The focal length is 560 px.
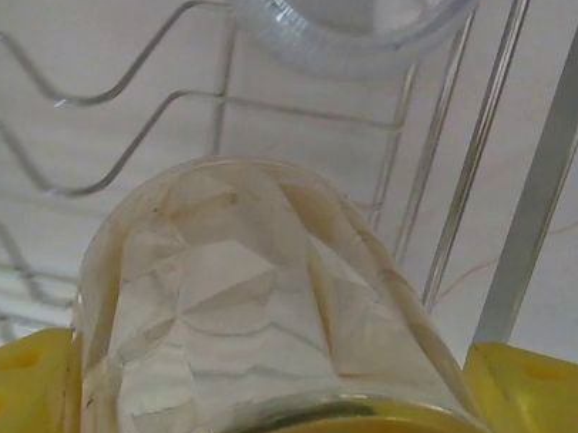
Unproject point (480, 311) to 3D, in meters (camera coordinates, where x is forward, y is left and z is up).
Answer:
(0.246, -0.082, -0.040)

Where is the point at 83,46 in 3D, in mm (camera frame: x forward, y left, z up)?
(214, 81, 67)

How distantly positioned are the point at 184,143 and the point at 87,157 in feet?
0.141

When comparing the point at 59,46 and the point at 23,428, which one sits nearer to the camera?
the point at 23,428

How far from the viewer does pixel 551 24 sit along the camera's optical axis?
0.198 m

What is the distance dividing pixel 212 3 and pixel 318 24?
4.0cm

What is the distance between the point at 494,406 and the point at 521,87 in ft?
0.497

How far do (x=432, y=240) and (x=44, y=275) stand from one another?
0.174m

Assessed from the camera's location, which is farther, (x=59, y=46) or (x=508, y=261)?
(x=508, y=261)

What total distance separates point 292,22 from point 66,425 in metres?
0.162

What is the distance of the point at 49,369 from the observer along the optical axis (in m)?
0.080

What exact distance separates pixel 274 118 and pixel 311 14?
0.042 m

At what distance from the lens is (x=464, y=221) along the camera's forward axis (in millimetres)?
230

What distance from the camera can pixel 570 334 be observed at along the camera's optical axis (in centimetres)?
24.6

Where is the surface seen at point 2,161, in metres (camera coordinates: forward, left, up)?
(0.237, 0.124, 0.024)

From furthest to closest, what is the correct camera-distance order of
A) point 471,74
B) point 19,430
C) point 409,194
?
point 409,194 > point 471,74 > point 19,430

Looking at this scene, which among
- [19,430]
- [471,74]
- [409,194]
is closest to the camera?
[19,430]

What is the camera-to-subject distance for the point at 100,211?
9.54 inches

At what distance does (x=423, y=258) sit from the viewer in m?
0.238

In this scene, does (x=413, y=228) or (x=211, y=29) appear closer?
(x=211, y=29)

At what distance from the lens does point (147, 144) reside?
0.228 meters

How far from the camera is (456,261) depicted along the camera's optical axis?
0.237 meters

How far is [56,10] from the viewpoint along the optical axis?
21.0 cm
